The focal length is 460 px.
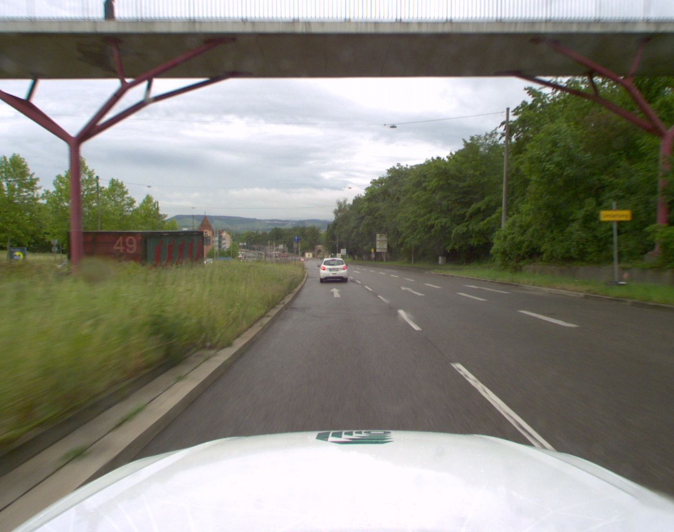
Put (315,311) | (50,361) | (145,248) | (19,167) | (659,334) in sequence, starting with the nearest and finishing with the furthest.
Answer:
1. (50,361)
2. (659,334)
3. (315,311)
4. (145,248)
5. (19,167)

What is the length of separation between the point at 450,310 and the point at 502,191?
1114 inches

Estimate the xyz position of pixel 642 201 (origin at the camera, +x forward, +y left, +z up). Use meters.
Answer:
(17.52, -11.93, 2.49)

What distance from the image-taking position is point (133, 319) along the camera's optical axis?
5.87m

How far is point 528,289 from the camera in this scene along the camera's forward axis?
63.4ft

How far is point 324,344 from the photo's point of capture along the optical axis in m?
8.16

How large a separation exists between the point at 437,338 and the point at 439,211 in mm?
35078

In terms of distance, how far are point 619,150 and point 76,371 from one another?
2373cm

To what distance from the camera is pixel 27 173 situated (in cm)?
4752

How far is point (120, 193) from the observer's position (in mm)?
72121

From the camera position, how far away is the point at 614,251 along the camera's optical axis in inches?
715

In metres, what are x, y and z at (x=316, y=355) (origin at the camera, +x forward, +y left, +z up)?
(7.31, 0.31, -1.40)

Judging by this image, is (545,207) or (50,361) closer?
(50,361)

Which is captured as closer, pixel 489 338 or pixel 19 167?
pixel 489 338

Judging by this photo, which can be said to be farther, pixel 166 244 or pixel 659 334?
pixel 166 244

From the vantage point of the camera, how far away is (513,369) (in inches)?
244

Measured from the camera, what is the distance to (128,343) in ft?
18.1

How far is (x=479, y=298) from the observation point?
1603 cm

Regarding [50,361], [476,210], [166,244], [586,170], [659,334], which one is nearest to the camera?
[50,361]

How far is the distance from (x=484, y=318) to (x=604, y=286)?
7528 mm

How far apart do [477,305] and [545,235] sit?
39.1ft

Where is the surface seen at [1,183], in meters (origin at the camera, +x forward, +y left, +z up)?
(45.94, 33.07, 8.08)

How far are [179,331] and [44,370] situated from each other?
223cm
